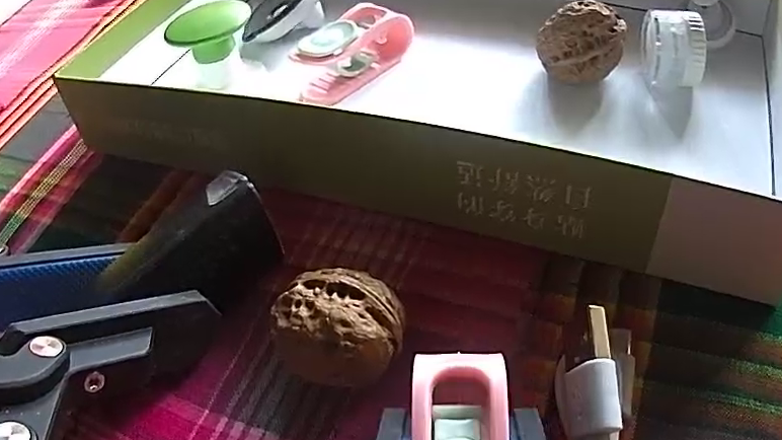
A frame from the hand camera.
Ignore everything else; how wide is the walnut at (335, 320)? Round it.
3 cm
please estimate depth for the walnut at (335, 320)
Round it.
12 cm
